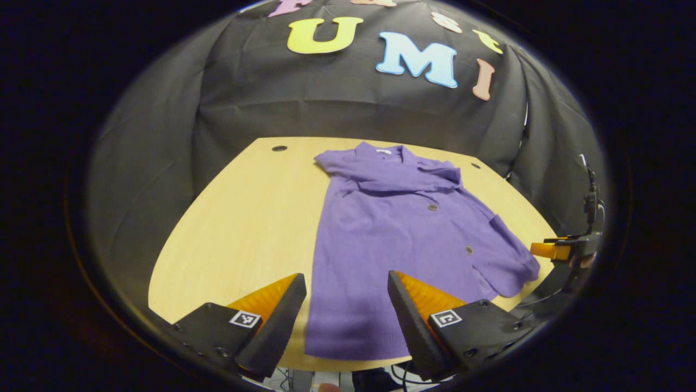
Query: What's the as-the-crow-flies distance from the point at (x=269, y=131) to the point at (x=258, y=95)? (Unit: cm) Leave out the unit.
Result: 21.9
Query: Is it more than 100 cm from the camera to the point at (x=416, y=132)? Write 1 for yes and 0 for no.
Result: 0
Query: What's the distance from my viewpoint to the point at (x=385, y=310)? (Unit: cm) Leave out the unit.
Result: 16.8
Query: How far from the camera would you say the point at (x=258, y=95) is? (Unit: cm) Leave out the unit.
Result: 57.2
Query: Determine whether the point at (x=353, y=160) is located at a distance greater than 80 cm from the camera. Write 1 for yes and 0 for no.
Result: 0
